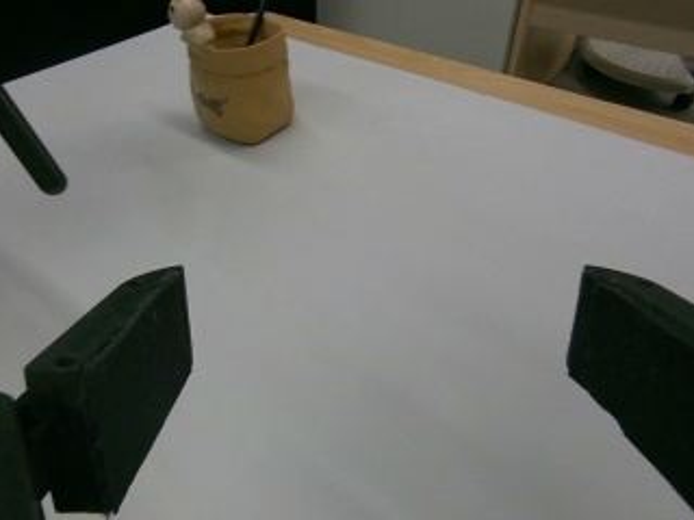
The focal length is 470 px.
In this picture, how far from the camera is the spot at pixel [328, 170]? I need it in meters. Around 0.352 m.
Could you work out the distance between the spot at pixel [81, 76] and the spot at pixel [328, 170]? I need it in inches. Around 12.6 in.
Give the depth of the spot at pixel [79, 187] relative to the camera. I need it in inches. Around 13.5 in.
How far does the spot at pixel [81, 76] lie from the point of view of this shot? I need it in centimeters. Around 48.4 cm.
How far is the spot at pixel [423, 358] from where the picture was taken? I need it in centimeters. Around 23.5 cm.
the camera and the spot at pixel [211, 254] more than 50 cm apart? No.
